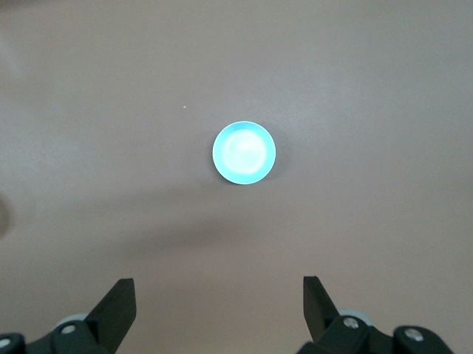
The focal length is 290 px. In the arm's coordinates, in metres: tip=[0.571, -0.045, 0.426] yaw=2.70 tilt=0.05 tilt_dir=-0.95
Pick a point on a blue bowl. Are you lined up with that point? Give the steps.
Blue bowl: pixel (244, 154)
Spot straight below the gripper: (239, 187)
Offset right in the image ≈ 0.010 m
Offset up in the image ≈ 0.068 m
Image right, in the arm's axes = (cos(yaw), sin(yaw)) = (cos(2.70), sin(2.70)) = (-0.904, 0.427)
Image up, in the arm's axes = (-sin(yaw), cos(yaw)) = (-0.427, -0.904)
Move = offset right × image right + offset up × image up = 0.010 × (-0.904, 0.427) + 0.068 × (-0.427, -0.904) = (-0.038, -0.057) m
Goal = tip + move = (0.571, -0.045) + (-0.038, -0.057) = (0.533, -0.102) m
Distance to move = √((-0.038)² + (-0.057)²) = 0.069 m
Lined up (within 0.02 m)? 0.069 ≥ 0.02, so no
